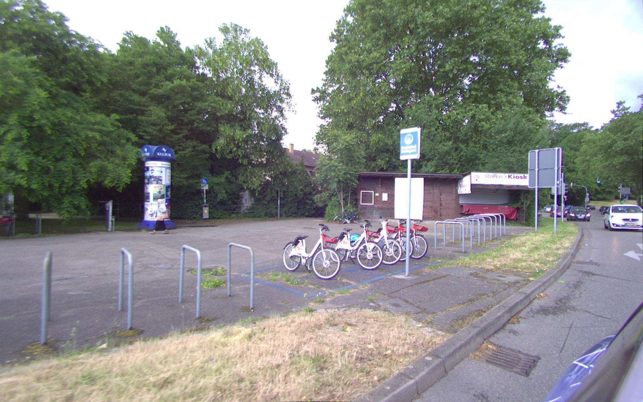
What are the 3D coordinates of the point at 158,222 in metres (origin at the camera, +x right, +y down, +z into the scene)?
(-7.02, 1.10, 14.71)

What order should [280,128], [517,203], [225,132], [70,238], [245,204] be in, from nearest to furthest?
[70,238] < [517,203] < [225,132] < [280,128] < [245,204]

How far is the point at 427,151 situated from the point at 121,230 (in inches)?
691

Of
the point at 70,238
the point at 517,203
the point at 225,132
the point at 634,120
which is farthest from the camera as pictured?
the point at 634,120

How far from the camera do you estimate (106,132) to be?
16707mm

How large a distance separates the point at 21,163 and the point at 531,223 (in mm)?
24280

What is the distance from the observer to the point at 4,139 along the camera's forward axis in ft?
41.0

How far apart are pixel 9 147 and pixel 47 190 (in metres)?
2.01

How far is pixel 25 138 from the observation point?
13300 mm

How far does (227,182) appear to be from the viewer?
78.4 feet

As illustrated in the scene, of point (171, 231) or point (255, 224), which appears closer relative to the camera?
point (171, 231)

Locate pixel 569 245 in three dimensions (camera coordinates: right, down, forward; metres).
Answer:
(7.85, 1.43, 10.33)

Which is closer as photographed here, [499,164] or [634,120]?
[499,164]

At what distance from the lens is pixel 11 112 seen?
1301 centimetres

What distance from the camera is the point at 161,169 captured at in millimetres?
16618

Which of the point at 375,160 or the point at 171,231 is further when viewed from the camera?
the point at 375,160

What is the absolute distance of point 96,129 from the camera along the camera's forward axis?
15.8 metres

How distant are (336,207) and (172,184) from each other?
9704 millimetres

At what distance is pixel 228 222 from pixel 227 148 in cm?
484

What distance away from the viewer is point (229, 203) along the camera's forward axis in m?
23.8

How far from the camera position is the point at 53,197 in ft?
44.6

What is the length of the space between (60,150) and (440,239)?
15.9 m

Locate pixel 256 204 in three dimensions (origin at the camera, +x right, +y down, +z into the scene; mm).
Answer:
(-4758, 559, 25928)
